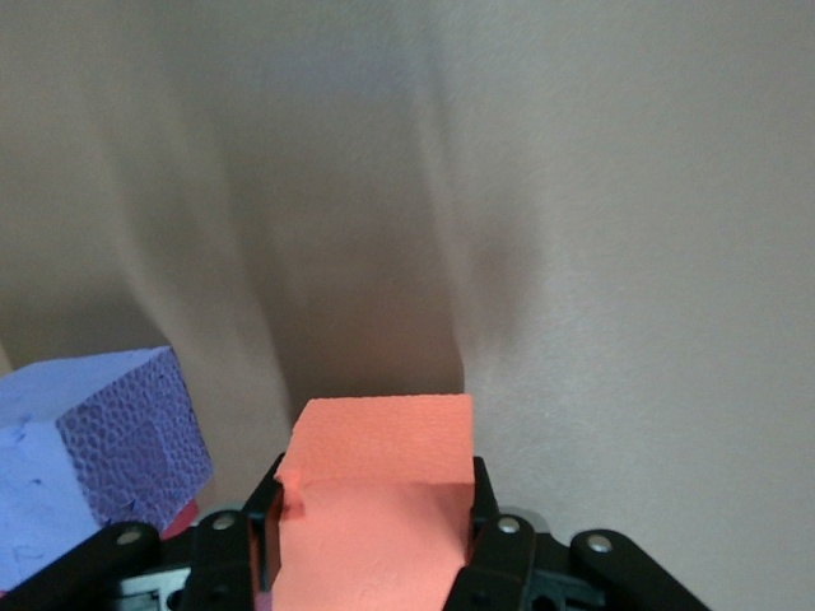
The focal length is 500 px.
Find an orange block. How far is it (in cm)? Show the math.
Position in the image: (375, 474)
Edge pixels: (285, 502), (471, 502)
Size in pixels = 471 − 285 = 186 px
Physical size ≈ 4.9 cm
Distance from the camera = focal length × physical size / size in pixels = 500 × 4.9 / 186 = 13.2 cm
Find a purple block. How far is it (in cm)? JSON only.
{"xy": [103, 448], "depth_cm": 15.2}
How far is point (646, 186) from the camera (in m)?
0.163
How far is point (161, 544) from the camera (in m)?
0.113
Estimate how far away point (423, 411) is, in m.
0.164
